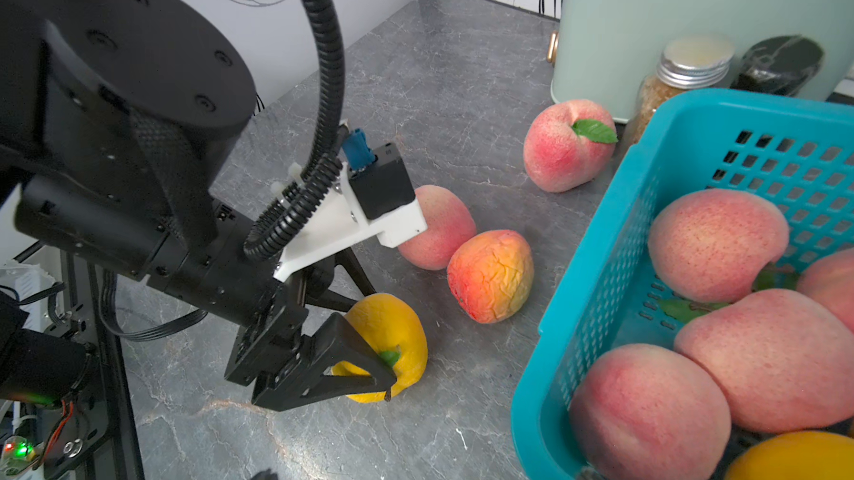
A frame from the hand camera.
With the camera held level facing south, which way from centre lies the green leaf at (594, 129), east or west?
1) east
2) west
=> 2)
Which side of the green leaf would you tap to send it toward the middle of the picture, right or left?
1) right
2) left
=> 1)
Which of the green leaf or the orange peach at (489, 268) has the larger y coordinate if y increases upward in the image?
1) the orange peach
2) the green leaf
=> 2)
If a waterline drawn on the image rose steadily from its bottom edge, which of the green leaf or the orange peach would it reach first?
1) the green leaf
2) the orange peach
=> 2)
